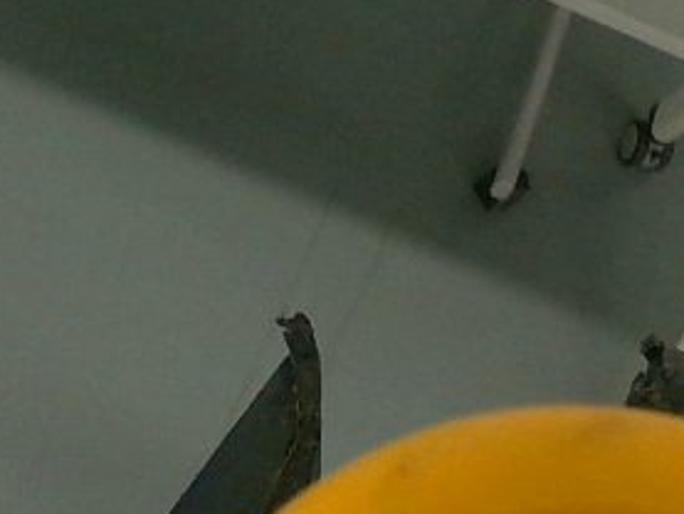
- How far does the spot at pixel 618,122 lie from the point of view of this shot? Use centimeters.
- 123.0 cm
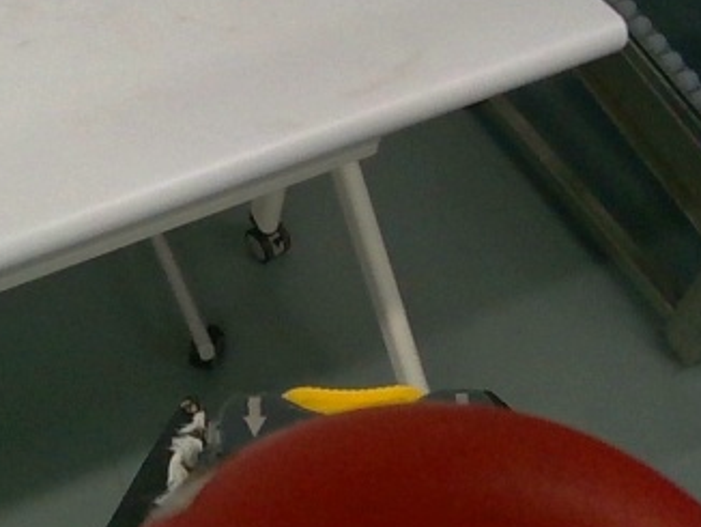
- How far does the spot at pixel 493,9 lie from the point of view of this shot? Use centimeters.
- 57.5 cm
